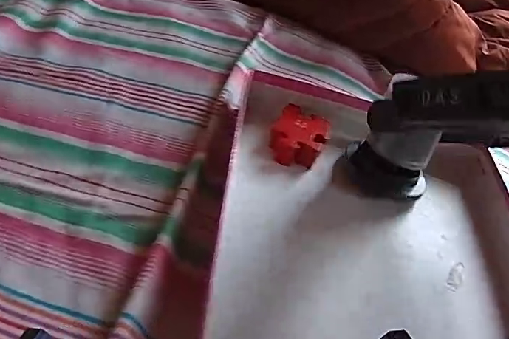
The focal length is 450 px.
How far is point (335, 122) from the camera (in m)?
0.302
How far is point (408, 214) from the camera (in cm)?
26.8
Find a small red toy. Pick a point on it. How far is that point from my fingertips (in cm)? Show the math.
Where the fingertips would meet: at (212, 326), depth ≈ 13.1 cm
Small red toy: at (298, 137), depth ≈ 27.2 cm
Forward = object depth − fingertip depth = 27.2 − 13.1 = 14.1 cm
Right of the fingertips ≈ 5.2 cm
Down from the fingertips ≈ -7.8 cm
Total distance = √(forward² + right² + down²) = √(14.1² + 5.2² + (-7.8)²) = 16.9 cm
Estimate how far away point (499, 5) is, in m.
0.540
